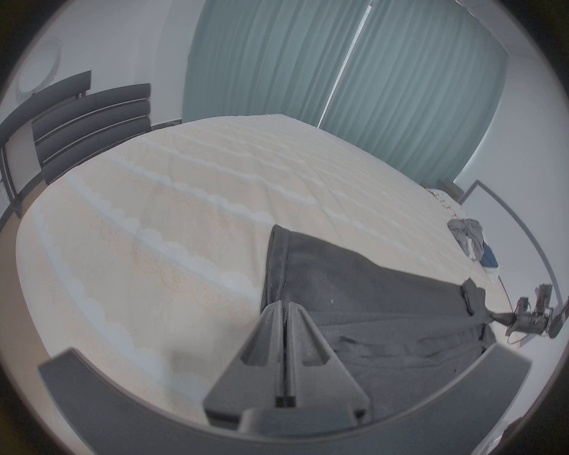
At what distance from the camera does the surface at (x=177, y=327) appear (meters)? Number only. 0.075
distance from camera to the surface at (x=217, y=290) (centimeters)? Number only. 10.2
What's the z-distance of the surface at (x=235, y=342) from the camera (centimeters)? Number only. 8.2
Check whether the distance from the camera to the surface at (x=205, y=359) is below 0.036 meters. No
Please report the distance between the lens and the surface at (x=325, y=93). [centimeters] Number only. 110.4
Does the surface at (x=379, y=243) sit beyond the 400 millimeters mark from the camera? No
